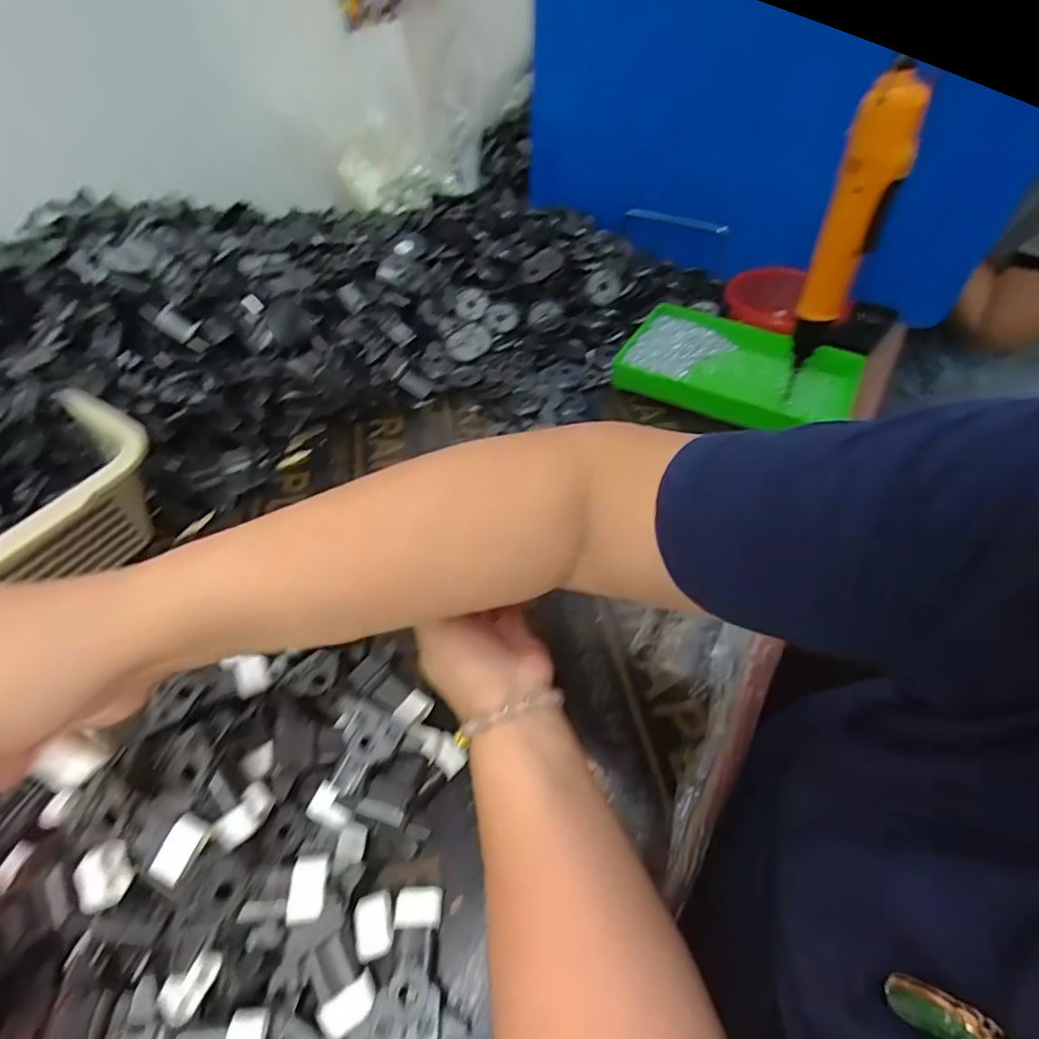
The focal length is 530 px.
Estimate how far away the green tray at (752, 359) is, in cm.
61.3
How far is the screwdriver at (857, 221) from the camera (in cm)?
42.7
